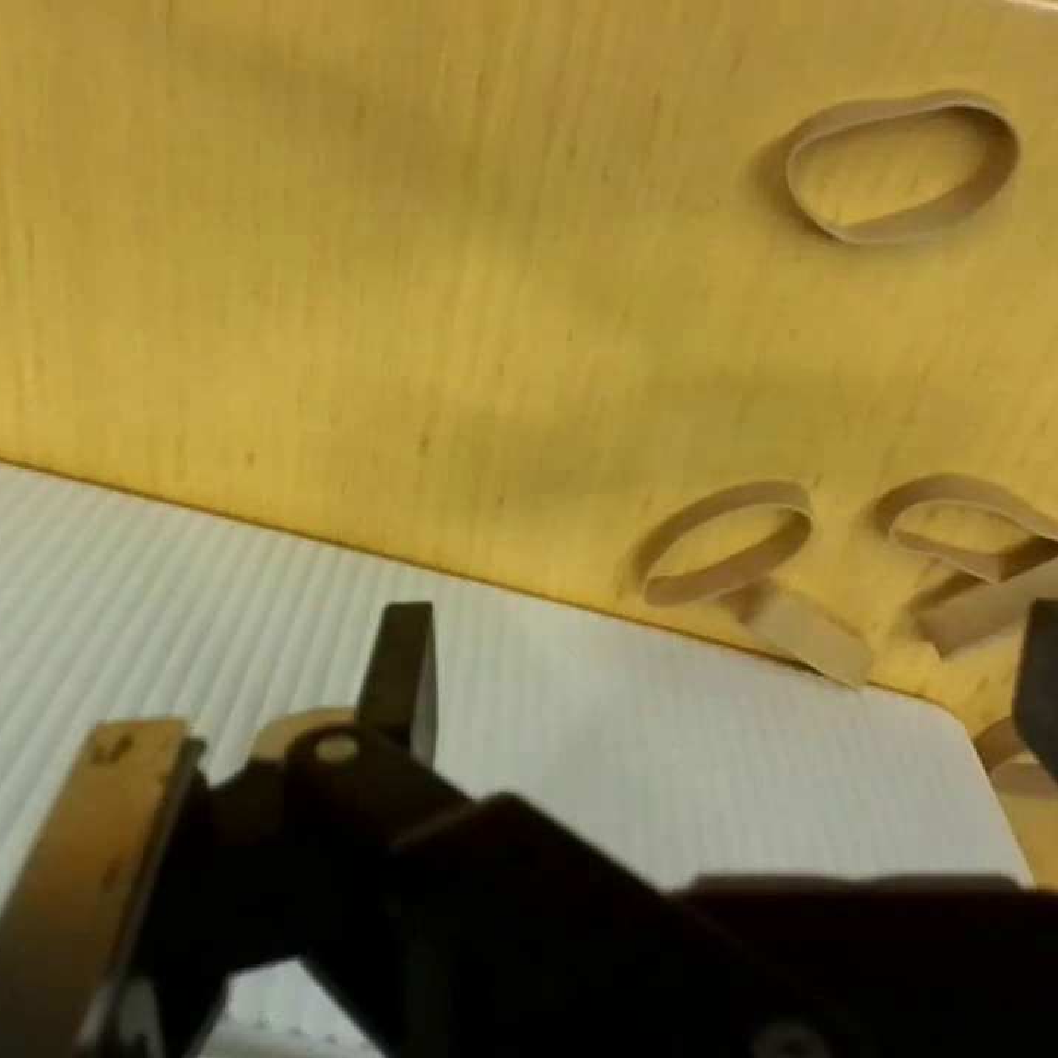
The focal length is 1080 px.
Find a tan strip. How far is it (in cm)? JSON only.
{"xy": [917, 222], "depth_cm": 25.1}
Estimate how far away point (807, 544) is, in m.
0.302
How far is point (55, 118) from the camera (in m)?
0.252
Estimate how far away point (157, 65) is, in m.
0.243
